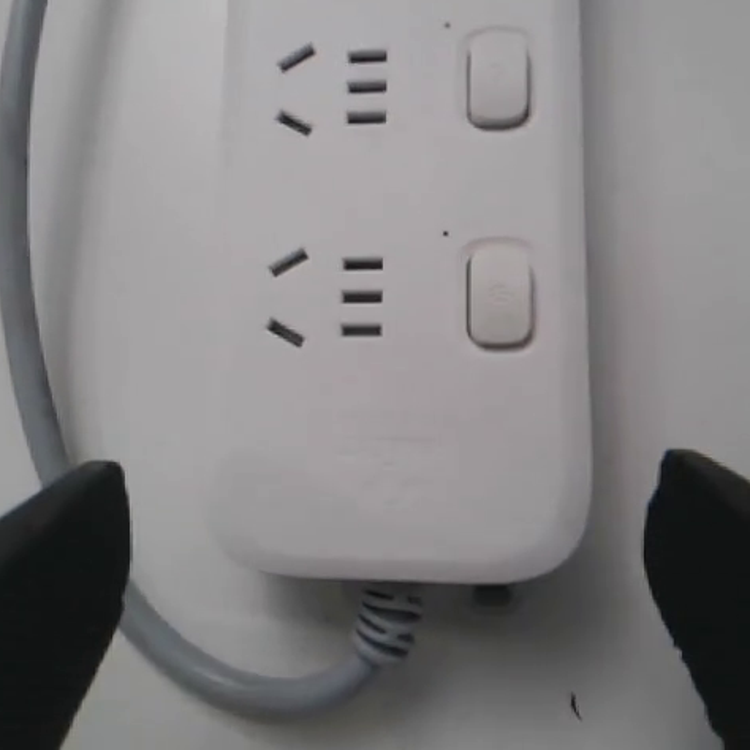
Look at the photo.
**Checking: how far is the power strip at (407, 467) from my camera right now in inches? A rough figure will do. Reply in plain English.**
About 5 inches from the camera.

